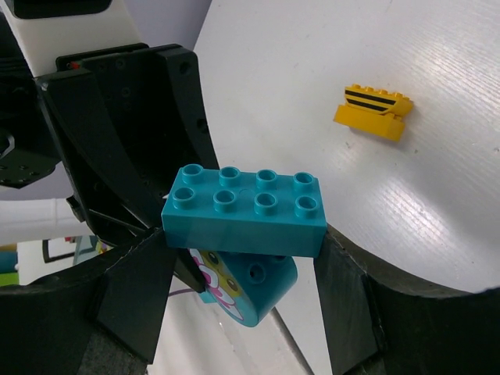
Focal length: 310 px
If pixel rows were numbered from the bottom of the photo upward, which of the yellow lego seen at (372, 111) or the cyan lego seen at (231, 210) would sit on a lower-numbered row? The cyan lego
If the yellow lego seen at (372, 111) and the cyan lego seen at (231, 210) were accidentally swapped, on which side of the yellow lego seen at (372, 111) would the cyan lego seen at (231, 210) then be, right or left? Right
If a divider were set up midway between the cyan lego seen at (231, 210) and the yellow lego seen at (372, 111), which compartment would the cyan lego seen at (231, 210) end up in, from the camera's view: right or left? Left
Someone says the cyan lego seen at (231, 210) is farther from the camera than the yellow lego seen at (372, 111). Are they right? No
